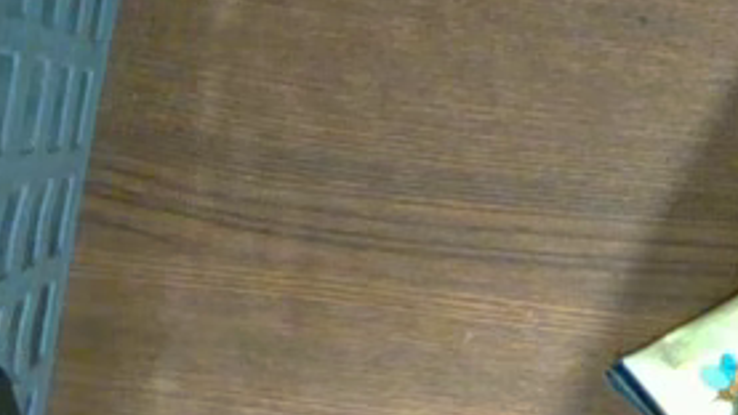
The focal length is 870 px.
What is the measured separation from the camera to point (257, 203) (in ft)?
1.147

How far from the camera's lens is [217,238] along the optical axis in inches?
13.87

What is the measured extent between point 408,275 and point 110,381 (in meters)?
0.124

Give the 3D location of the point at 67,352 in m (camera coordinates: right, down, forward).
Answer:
(-0.117, 0.056, 0.362)

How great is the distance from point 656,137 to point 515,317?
0.297 ft

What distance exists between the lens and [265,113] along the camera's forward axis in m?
0.347

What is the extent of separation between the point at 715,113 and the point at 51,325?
26.9cm

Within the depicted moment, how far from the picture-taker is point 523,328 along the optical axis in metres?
0.343

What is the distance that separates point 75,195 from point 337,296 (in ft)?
0.353

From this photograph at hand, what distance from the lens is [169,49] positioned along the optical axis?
349 mm

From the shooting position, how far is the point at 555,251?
0.339m

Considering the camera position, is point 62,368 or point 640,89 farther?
point 62,368

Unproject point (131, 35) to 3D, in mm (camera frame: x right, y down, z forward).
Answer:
(-94, -69, 351)

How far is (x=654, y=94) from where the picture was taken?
1.086 feet

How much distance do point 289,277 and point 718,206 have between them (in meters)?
0.171

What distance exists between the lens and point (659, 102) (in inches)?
13.03

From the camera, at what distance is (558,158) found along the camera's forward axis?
33.7cm

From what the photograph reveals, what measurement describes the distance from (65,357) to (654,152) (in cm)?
24.6

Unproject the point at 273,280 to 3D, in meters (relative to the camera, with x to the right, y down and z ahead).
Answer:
(-0.037, 0.028, 0.351)
